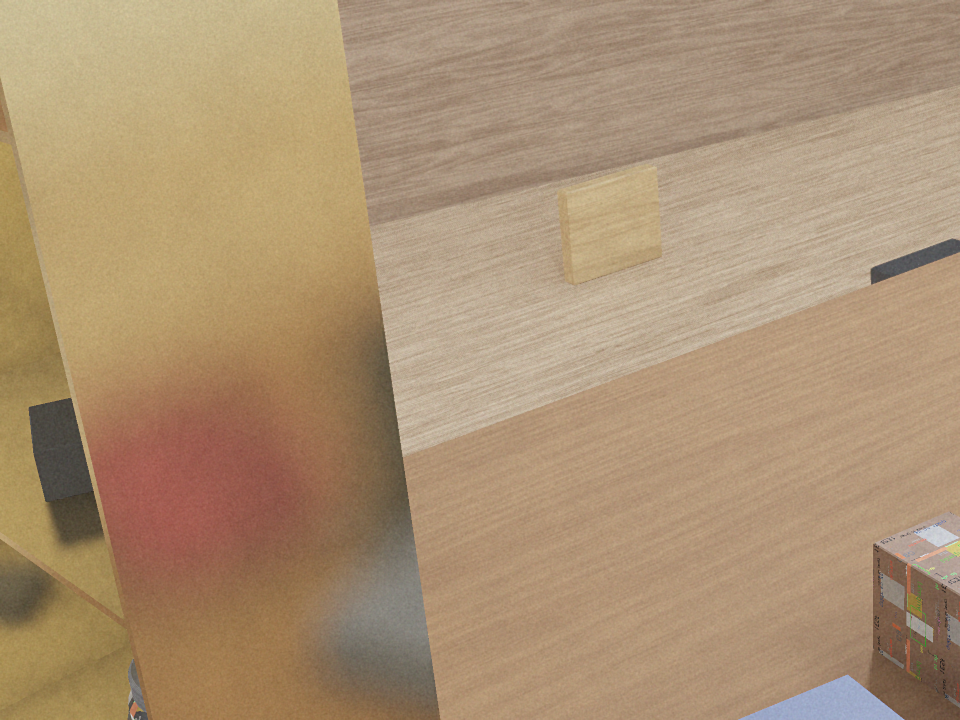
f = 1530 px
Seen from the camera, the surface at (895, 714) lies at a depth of 0.88 m.
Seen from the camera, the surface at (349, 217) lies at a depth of 0.72 m.
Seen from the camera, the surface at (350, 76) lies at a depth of 4.12 m.
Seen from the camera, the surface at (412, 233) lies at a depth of 4.19 m.
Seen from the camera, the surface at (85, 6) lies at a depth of 0.61 m.
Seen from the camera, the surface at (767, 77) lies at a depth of 4.65 m.
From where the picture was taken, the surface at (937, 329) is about 1.45 m away.
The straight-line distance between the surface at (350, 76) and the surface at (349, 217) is 3.48 m.
